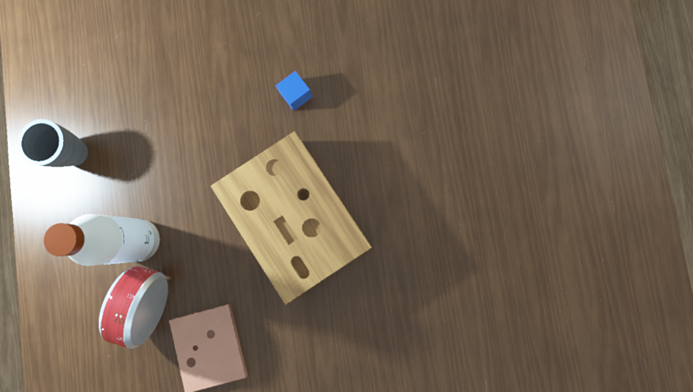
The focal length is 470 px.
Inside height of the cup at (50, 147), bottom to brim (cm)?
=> 6.0
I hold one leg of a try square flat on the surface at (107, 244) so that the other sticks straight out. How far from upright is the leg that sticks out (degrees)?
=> 67
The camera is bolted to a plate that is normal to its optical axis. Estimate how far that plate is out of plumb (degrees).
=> 84
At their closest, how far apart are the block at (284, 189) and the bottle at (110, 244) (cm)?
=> 9.4
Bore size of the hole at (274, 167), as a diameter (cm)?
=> 1.9
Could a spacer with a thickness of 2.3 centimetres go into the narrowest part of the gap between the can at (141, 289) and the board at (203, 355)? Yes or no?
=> no
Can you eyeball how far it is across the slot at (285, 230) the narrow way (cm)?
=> 1.2
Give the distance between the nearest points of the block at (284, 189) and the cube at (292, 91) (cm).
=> 3.9
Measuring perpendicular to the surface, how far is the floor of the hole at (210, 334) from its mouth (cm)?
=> 0.6
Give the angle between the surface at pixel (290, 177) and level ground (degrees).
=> 0
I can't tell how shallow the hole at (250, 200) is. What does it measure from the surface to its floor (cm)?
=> 1.1
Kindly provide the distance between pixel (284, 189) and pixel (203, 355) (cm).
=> 21.9
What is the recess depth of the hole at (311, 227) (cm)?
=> 0.7
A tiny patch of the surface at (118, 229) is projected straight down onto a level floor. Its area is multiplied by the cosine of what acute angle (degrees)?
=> 90
